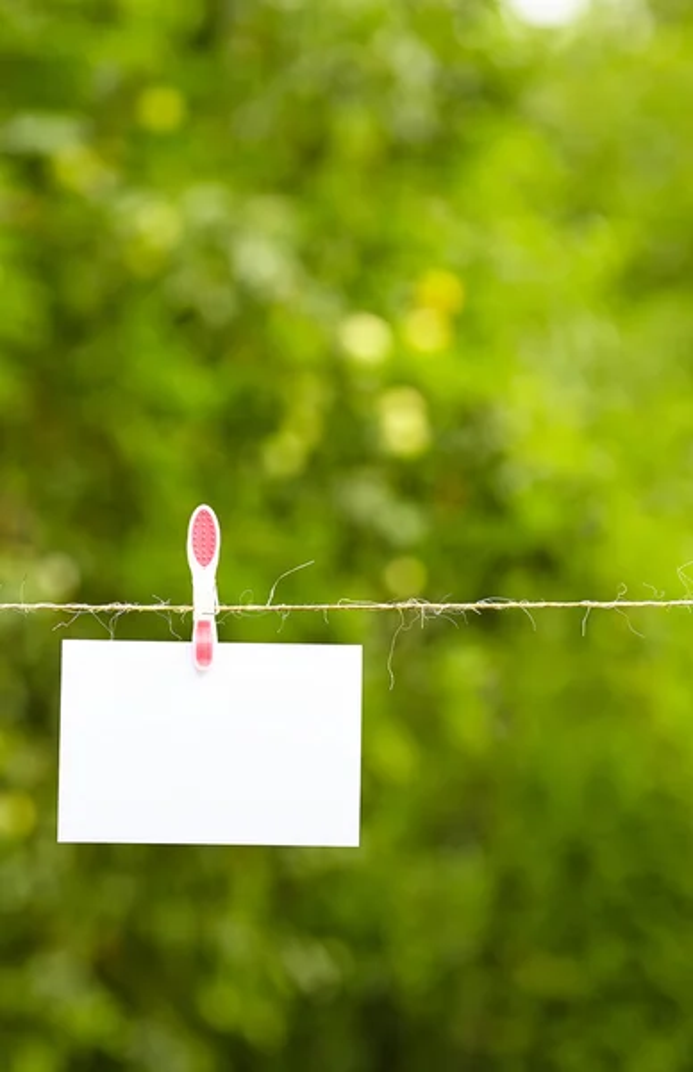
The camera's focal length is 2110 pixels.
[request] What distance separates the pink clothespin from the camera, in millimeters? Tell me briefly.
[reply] Somewhere near 1023 mm.
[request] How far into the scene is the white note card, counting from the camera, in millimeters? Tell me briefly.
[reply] I'd estimate 1045 mm.
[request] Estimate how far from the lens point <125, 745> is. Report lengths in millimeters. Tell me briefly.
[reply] I'd say 1044 mm.
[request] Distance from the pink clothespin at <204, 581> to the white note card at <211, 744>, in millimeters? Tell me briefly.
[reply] Approximately 84 mm.
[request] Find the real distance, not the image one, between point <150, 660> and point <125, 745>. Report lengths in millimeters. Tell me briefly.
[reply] They're about 45 mm apart.
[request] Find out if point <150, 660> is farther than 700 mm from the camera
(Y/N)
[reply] Y
